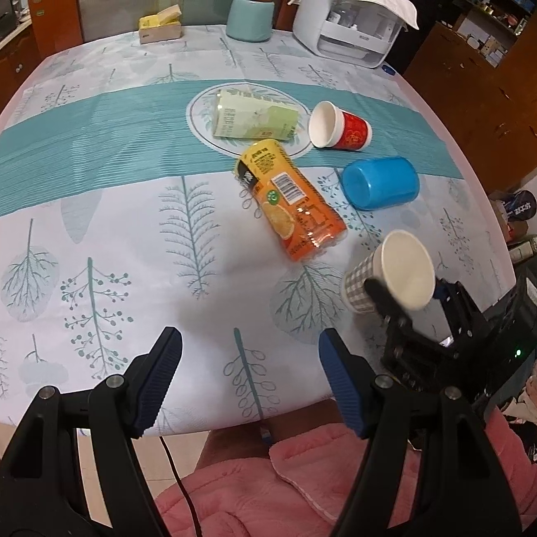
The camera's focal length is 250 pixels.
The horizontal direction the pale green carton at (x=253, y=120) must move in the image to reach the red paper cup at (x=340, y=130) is right.
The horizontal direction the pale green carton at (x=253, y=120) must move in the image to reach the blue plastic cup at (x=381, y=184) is right.
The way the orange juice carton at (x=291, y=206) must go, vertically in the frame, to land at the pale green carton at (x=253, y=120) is up.
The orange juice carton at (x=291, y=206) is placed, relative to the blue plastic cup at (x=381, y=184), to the left in this shot.
